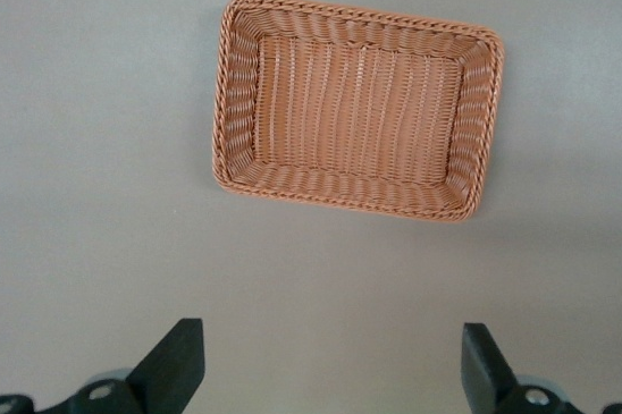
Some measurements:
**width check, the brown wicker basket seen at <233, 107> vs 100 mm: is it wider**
yes

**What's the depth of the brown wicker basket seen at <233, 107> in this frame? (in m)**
about 0.559 m

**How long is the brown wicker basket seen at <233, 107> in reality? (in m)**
about 0.344 m

